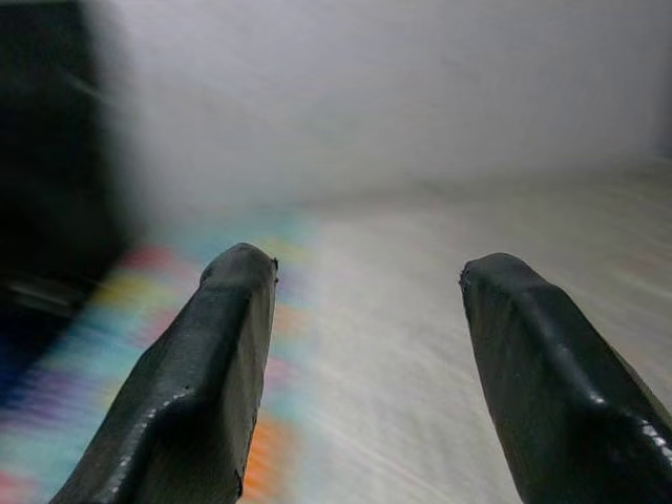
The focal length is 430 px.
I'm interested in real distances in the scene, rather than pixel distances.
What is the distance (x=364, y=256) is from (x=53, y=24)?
0.70 m

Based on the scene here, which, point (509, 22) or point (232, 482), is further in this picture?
point (509, 22)

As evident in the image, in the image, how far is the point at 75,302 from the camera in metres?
0.80

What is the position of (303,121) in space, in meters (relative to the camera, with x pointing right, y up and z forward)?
(-0.065, 0.258, 0.863)

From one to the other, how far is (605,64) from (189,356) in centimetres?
102.0

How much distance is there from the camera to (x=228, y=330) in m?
0.07

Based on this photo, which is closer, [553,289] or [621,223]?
[553,289]

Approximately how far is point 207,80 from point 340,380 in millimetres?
644

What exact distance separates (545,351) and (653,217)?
917 mm

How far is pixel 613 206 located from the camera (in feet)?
2.69

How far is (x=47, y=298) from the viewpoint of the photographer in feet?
2.81

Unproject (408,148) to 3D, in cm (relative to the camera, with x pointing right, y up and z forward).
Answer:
(15.0, 20.8, 88.5)

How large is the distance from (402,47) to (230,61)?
1.084 ft

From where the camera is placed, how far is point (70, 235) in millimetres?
907

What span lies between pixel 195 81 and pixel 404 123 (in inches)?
16.51

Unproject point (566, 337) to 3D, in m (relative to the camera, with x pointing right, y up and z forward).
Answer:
(0.036, -0.014, 0.067)

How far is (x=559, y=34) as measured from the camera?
2.663ft

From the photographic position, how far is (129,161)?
2.896 ft

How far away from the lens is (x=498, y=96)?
85.2 centimetres

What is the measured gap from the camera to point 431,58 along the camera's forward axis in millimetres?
824

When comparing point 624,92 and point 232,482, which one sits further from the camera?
point 624,92
